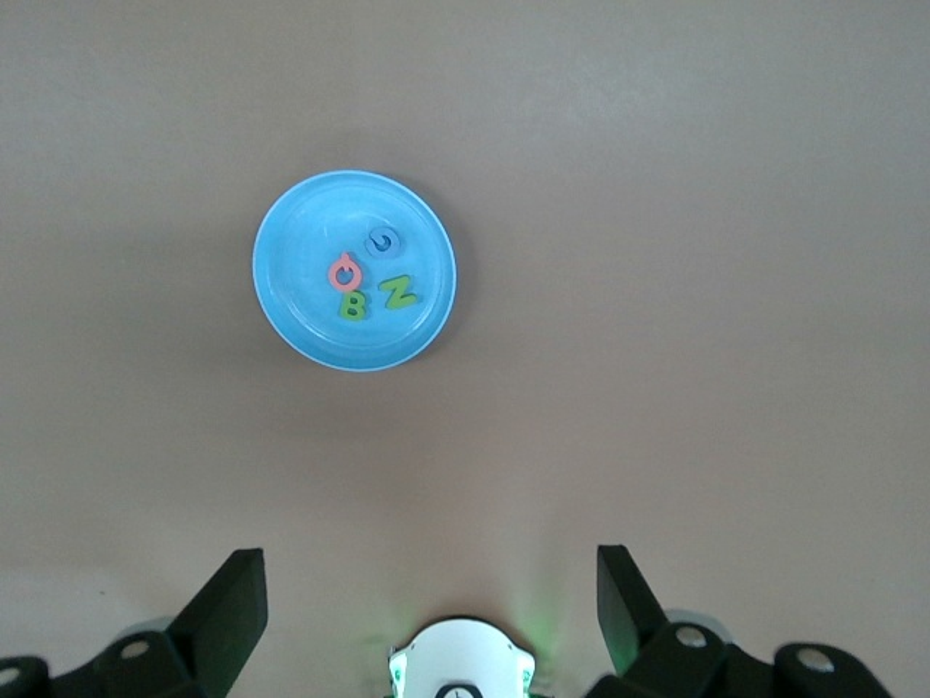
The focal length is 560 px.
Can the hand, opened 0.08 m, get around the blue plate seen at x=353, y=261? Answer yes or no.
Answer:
no
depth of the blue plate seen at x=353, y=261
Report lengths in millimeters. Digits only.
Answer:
561
